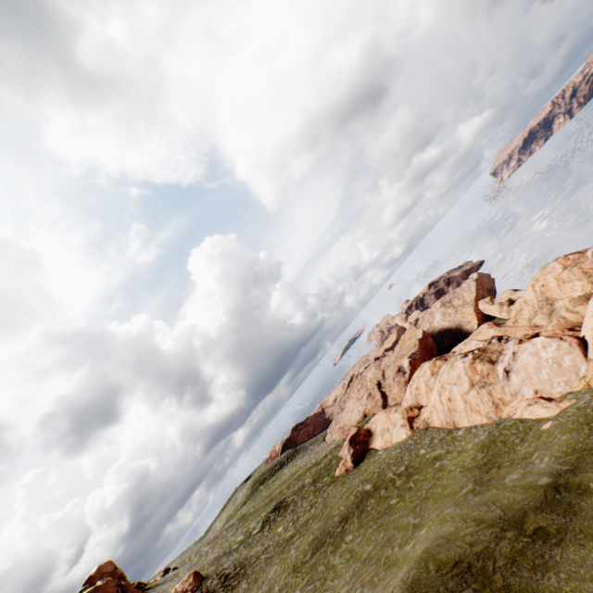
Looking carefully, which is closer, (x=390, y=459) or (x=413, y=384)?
(x=390, y=459)

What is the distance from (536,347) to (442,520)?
1875cm

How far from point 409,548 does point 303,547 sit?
16221 millimetres

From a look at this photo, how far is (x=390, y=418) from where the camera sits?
155 ft

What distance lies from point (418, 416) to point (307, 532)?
69.0 ft

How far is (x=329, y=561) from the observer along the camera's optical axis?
2470 cm

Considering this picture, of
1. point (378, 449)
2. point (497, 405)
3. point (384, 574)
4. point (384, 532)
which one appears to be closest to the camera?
point (384, 574)

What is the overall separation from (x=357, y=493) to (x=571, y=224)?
85.7m

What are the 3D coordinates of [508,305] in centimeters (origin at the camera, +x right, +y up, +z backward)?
(4610, -192, -6456)

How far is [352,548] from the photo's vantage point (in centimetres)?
2409

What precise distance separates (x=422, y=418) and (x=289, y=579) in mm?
25277

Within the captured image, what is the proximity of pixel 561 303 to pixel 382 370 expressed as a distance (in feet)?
139

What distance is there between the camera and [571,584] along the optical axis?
33.9ft

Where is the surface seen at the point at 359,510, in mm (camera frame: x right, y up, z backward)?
(6251, -21127, -29203)

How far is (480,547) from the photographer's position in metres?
13.5

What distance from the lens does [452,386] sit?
33969 mm

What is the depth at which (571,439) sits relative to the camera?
59.9 feet

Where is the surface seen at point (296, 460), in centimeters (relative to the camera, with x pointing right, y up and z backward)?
(12, -4068, -7375)

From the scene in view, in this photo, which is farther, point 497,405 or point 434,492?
point 497,405

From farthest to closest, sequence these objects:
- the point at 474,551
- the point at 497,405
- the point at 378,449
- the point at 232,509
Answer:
the point at 232,509, the point at 378,449, the point at 497,405, the point at 474,551

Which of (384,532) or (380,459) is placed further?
(380,459)

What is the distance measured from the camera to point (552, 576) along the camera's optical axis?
11.0 m

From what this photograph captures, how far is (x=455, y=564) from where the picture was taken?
13.1 m
